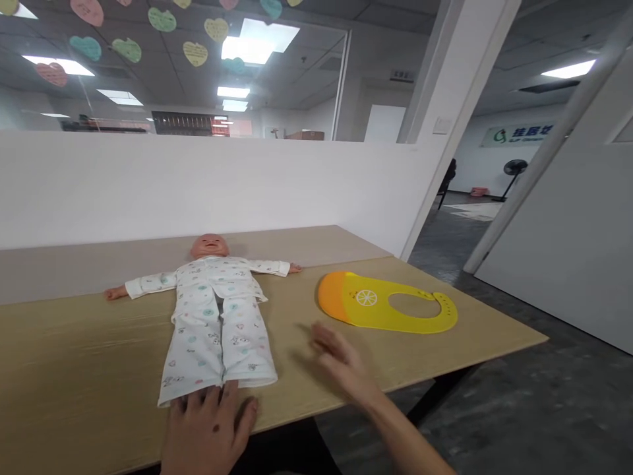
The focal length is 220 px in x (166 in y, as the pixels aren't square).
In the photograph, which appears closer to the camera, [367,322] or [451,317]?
[367,322]

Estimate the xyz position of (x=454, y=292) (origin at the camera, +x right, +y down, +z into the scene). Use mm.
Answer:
(348, 191, 643)

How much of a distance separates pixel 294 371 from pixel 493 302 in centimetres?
195.6

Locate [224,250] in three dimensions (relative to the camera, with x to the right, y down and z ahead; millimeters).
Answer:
(-281, 56, 622)

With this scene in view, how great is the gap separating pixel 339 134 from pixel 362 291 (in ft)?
7.643

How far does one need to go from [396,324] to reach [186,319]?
16.65 inches

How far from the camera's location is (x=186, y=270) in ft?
1.645

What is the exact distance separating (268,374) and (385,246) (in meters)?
1.229

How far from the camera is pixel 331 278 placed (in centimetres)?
63.0

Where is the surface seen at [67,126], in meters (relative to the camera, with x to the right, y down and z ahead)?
(-4.355, -2.614, 2.996)

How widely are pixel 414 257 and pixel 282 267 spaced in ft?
6.526

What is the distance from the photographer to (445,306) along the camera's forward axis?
1.890ft

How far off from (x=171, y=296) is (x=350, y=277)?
47.7 centimetres

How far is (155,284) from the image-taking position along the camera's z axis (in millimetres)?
484

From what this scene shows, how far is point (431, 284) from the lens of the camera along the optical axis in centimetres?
66.0

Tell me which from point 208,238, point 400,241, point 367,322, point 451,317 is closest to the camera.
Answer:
point 367,322

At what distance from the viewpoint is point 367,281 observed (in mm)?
638

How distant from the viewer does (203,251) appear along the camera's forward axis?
57.1 cm

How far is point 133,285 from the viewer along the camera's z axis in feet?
1.511

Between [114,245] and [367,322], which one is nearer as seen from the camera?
[367,322]

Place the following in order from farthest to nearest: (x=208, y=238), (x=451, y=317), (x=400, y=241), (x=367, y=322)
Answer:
1. (x=400, y=241)
2. (x=208, y=238)
3. (x=451, y=317)
4. (x=367, y=322)

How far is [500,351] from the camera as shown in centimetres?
46.2
